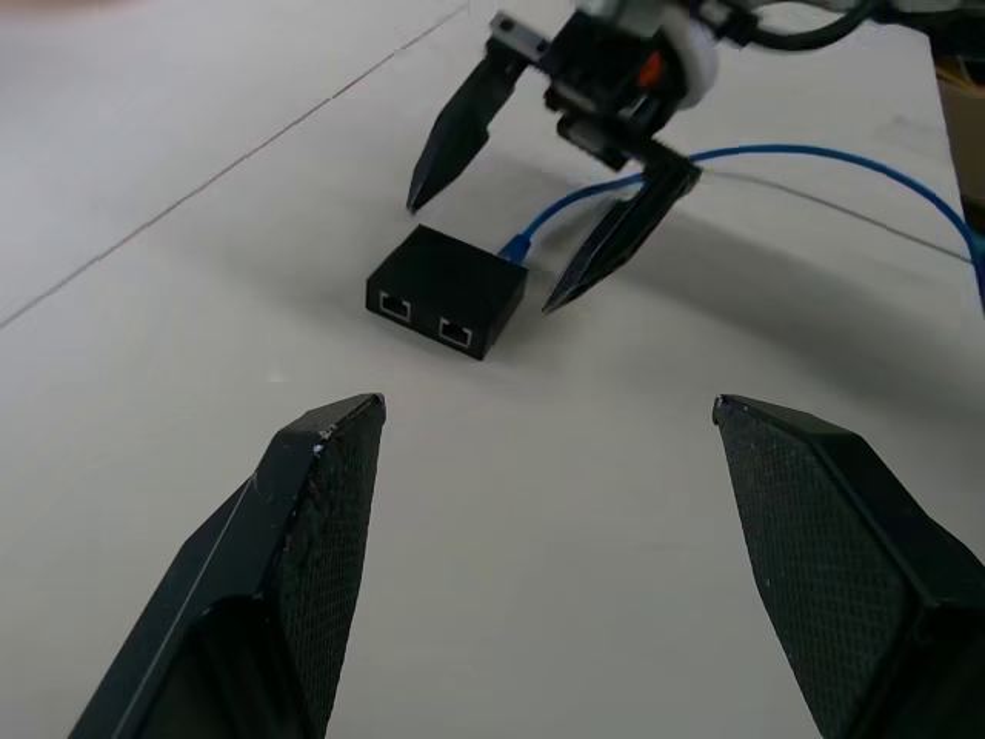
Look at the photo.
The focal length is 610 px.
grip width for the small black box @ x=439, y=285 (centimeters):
6
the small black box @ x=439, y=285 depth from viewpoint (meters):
0.26
